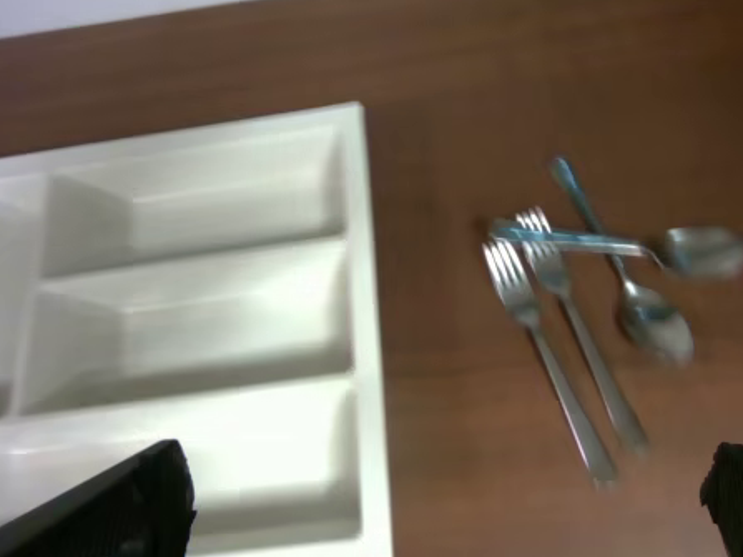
(1) For someone standing in front of the camera and facing it, is the white tray at 150,300 to their left or right? Return JSON.
Solution: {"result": "right"}
(2) If the gripper swept sideways toward the spoon at 654,323, which of its sides, left or right, would the gripper reach last, as seen from the camera? Return JSON.
Solution: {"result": "right"}
(3) After spinning the image a half circle, would the spoon at 654,323 lie right or left of centre? Return JSON.
Solution: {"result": "left"}
